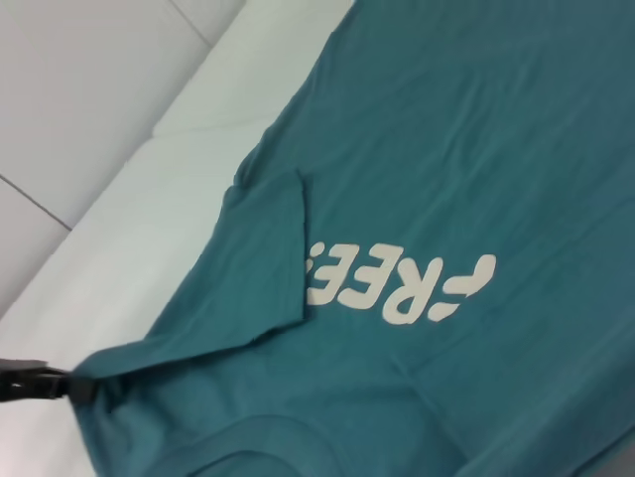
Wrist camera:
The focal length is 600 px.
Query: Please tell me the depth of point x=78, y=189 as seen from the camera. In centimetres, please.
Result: 90.6 cm
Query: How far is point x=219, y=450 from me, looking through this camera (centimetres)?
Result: 40.0 cm
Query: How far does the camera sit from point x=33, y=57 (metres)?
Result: 0.853 m
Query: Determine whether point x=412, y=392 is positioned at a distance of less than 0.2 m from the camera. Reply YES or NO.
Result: NO
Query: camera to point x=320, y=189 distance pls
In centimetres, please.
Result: 53.3 cm
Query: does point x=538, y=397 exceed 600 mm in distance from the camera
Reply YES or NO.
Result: NO
